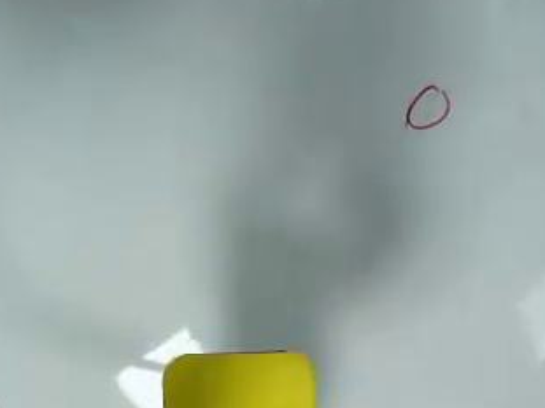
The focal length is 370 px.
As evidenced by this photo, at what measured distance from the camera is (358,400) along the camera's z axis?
18.9cm

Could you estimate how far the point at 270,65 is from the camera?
0.670 feet

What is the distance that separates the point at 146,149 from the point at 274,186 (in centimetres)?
7.3

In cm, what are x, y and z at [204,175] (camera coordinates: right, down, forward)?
(-3.6, -1.5, 19.5)

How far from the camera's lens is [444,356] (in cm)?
19.5

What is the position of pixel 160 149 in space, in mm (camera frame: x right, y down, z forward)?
(-60, -31, 195)

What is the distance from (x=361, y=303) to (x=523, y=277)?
0.121m

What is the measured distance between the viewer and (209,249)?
19.1 cm

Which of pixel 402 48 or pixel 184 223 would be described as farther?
pixel 402 48

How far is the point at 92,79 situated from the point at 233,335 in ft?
0.566

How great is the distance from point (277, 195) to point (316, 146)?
1.37 inches

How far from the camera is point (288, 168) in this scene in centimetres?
19.9

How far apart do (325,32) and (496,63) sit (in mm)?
128

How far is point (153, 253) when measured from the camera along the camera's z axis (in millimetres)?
189

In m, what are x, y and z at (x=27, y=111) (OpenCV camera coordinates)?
(-0.151, -0.067, 0.192)

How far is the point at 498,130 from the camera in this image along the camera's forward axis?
8.37 inches

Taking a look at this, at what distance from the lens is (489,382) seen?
19.6 centimetres

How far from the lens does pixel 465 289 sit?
200 millimetres

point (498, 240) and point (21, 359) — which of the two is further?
point (498, 240)

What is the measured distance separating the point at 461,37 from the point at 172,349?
27.7cm
